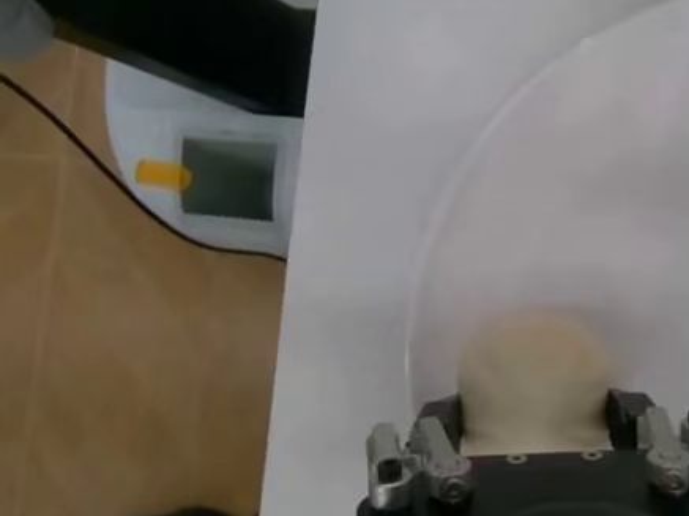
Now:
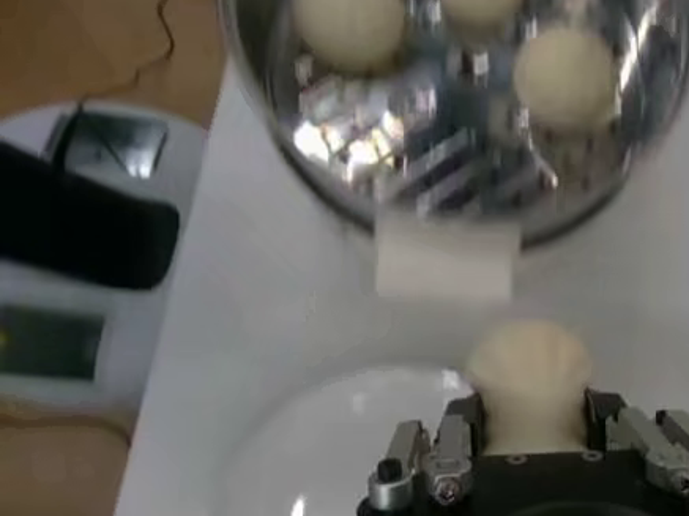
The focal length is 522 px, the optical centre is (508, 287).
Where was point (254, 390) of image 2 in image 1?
[481, 80]
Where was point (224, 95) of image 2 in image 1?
out of view
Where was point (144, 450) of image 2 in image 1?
[318, 181]
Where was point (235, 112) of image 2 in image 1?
out of view
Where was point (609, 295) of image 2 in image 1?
out of view
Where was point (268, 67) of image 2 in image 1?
out of view
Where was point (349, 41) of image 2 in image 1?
out of view
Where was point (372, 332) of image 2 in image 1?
out of view
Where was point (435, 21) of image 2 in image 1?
out of view
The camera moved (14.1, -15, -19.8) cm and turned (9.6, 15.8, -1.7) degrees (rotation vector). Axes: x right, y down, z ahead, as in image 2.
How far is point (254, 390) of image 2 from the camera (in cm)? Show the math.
Same point in image 1: (481, 80)
Lens distortion: small
Corrected for the turn = (481, 80) rotated by (-9.6, -15.8, 1.7) degrees = (341, 166)
Parallax in y = 166 − 390 = -224 px
Pixels from centre = 166 − 287 = -121 px
Depth = (focal length × move down − pixels from centre × move ahead) / parallax = (522 × (-15) − (-121) × (-19.8)) / (-224) = (-7830 − 2395.8) / (-224) = -10225.8 / (-224) = 45.7 cm
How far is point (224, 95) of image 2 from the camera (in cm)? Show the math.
Same point in image 1: out of view, so can't triangulate
Estimated depth ≈ 50.5 cm
